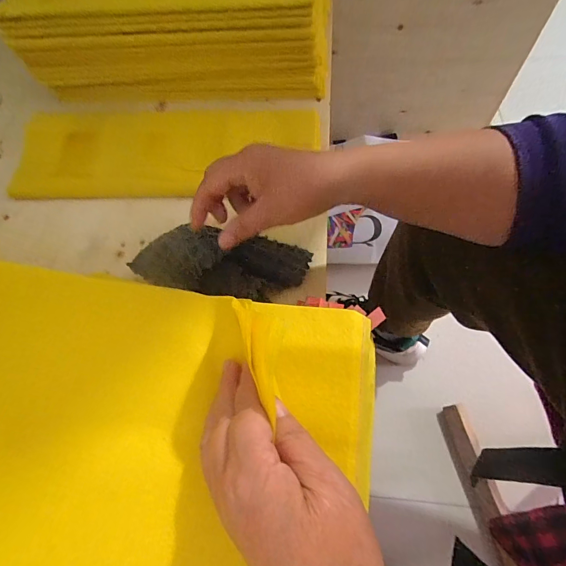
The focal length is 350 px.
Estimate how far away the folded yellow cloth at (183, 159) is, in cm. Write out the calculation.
Edge pixels: (21, 155), (320, 147)
Physical size ≈ 36.2 cm
Size in the image = √((320 - 21)² + (155 - 147)²) = 299 px
Depth = focal length · physical size / size in the image = 350 · 36.2 / 299 = 42.4 cm
